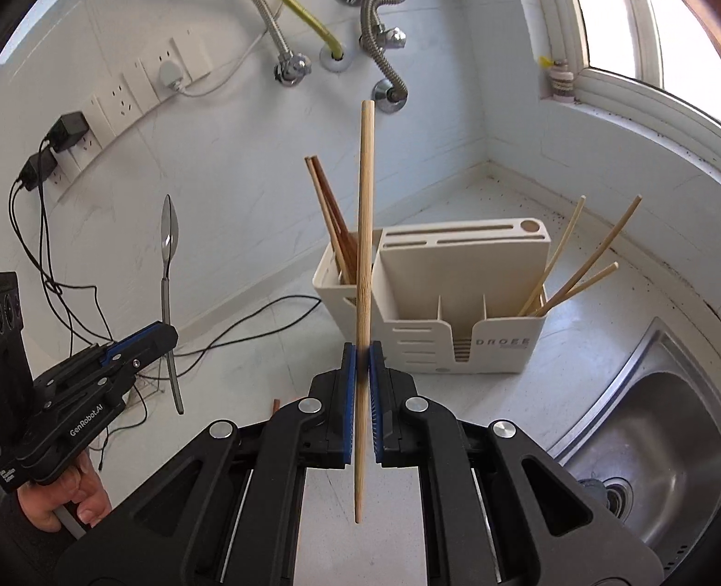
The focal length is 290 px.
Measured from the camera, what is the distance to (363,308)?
0.12 meters

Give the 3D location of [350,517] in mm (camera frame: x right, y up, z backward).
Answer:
(-11, -254, -247)

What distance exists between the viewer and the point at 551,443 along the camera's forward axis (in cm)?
22.9

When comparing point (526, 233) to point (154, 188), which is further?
point (154, 188)

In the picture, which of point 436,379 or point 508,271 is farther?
point 436,379

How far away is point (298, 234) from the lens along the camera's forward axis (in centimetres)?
50.6

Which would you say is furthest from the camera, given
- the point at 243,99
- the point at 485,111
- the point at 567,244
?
the point at 485,111

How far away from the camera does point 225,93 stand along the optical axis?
0.30 metres

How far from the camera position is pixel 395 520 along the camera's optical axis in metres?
0.23

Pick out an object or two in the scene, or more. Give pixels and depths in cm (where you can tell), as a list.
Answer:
- cream utensil holder (453, 313): 30.1 cm
- pale bamboo chopstick (365, 248)
- steel sink (657, 433)

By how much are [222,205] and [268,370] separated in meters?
0.28

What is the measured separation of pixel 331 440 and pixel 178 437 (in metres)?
0.49

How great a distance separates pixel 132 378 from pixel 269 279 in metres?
0.41

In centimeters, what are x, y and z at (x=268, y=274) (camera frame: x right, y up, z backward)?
(-17.6, 3.4, -52.5)

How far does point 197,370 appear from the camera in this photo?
1.537 ft

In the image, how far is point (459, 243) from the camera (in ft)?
0.76

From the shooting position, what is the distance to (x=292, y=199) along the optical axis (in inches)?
18.05

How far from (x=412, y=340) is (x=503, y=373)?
0.13m
